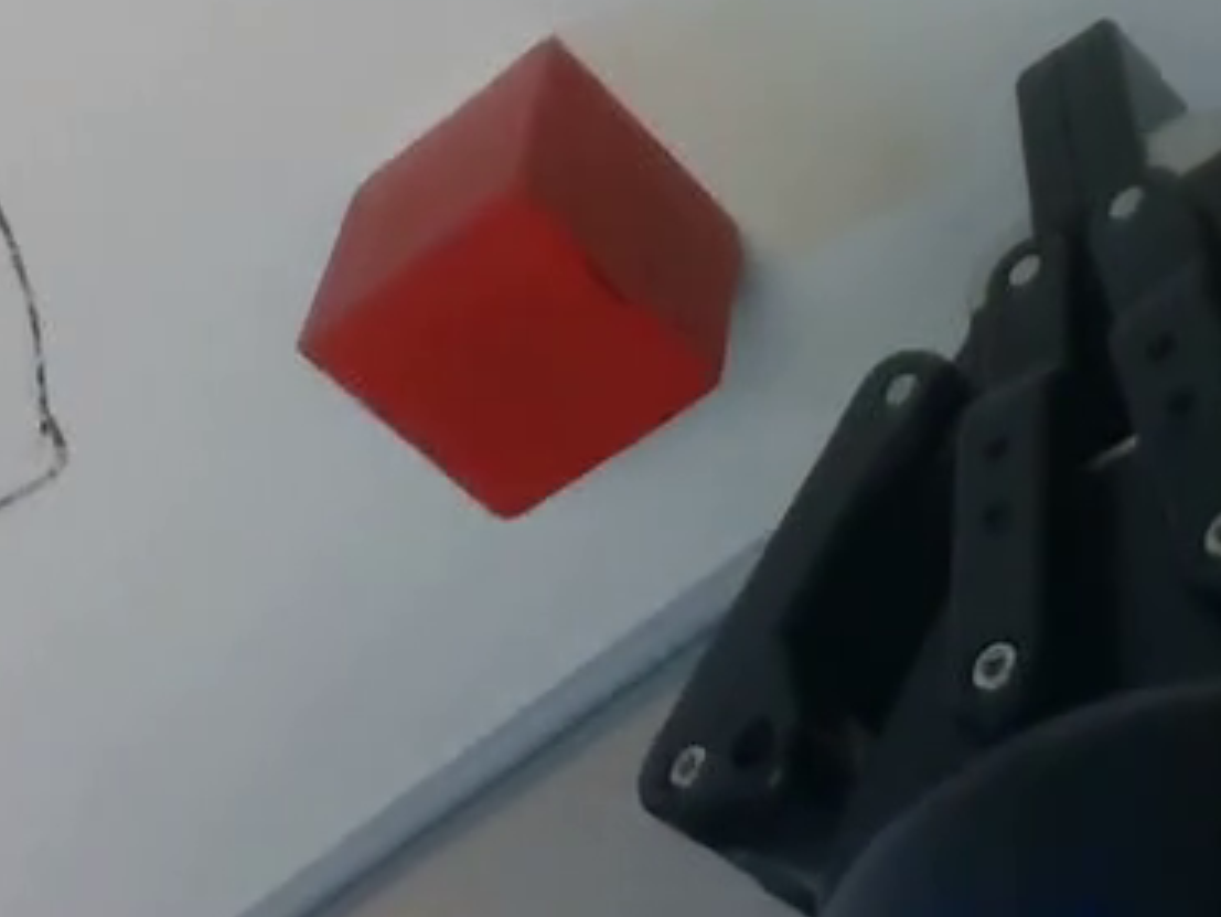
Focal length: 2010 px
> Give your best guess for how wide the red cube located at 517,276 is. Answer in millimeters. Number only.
68
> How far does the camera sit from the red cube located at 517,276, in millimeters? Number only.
309
